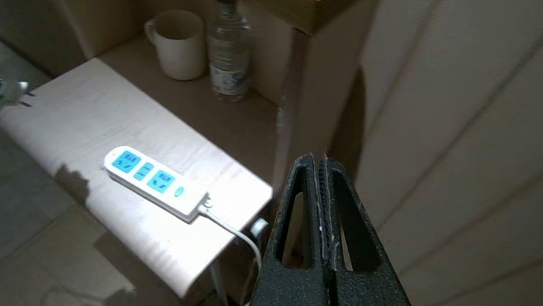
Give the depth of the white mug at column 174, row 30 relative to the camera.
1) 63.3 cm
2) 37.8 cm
1
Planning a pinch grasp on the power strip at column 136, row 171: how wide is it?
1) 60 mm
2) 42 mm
1
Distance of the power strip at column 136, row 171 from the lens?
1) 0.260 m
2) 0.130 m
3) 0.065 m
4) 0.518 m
4
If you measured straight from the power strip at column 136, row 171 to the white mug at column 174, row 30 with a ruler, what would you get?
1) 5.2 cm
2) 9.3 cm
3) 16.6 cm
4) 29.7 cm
4
